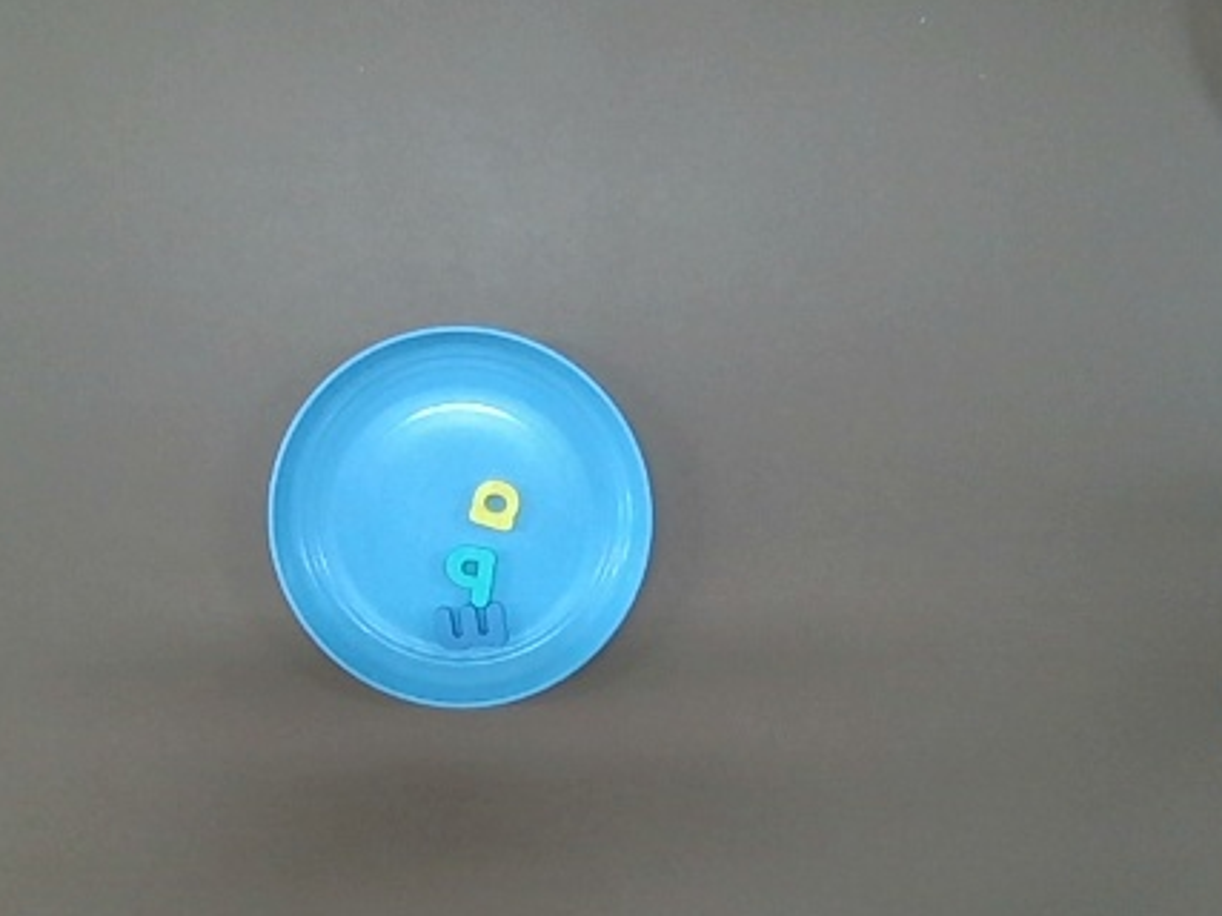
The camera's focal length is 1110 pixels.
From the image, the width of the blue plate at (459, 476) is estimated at 195mm.
